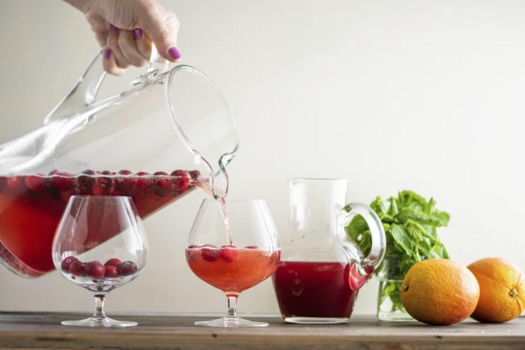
Relative to the camera, the glass pitcher at (x=323, y=253) sits at a depth of 42.2 inches.
The straight-line distance between the orange at (x=439, y=292) and the pitcher handle at (x=95, y=81) is 17.0 inches.
In real life, the pitcher handle at (x=95, y=81) is about 5.7 inches long.
End to end, the glass pitcher at (x=323, y=253) spans about 6.0 inches.
The orange at (x=439, y=292) appears at a camera distance of 40.6 inches.
The real-world width of the orange at (x=439, y=292) is close to 3.2 inches.
